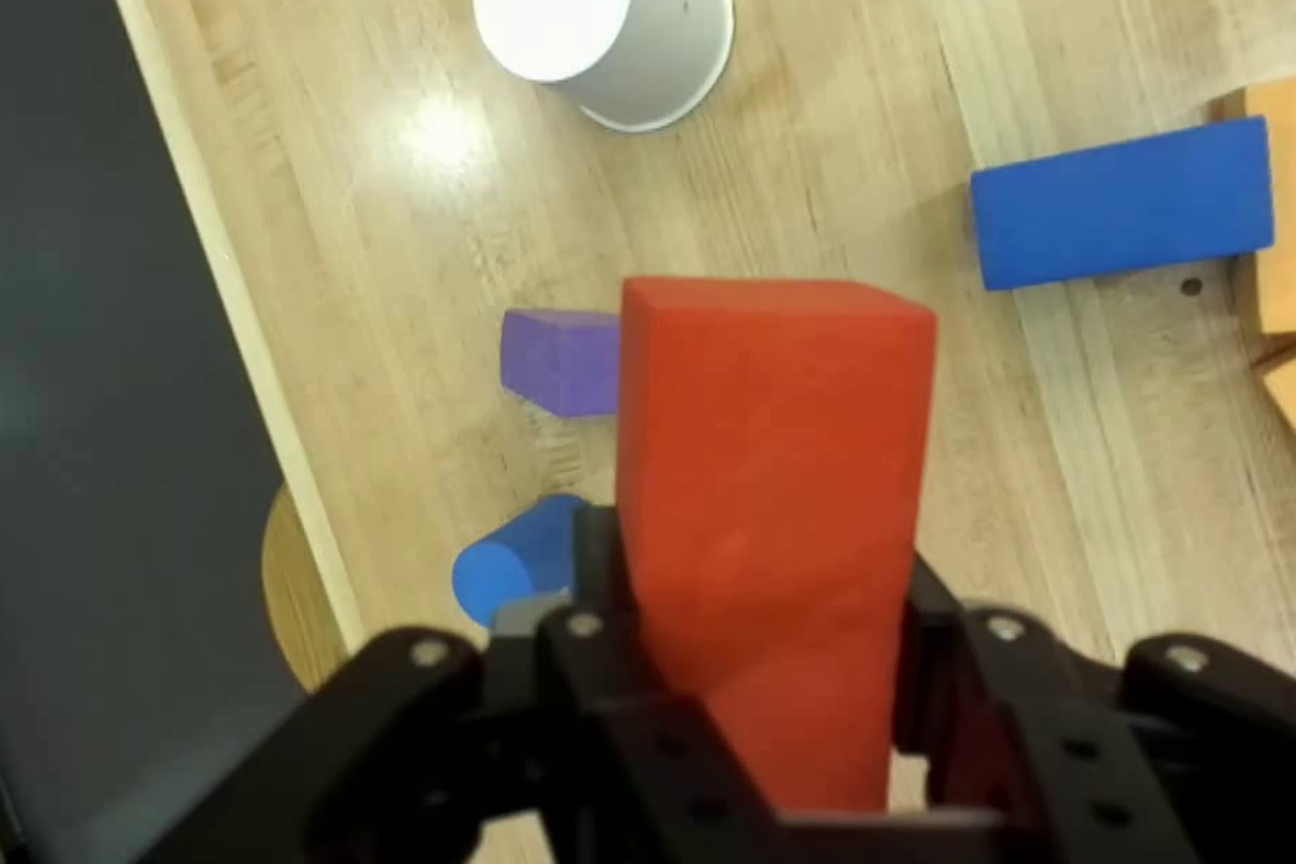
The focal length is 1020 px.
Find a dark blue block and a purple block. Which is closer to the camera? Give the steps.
Dark blue block: at (1150, 202), depth: about 28.9 cm
Purple block: at (557, 345), depth: about 40.5 cm
Depths: 28.9 < 40.5
Answer: dark blue block
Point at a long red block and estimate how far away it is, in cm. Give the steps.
Position in the image: (774, 382)
Opposite edges: (624, 540), (911, 549)
Span in pixels = sqrt((911 - 624)^2 + (549 - 540)^2) = 287 px
Physical span: about 3.8 cm
Depth = focal length * physical span / span in pixels = 1020 * 3.8 / 287 = 13.5 cm
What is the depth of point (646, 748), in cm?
9.4
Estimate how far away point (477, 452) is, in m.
0.491
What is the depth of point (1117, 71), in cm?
35.1
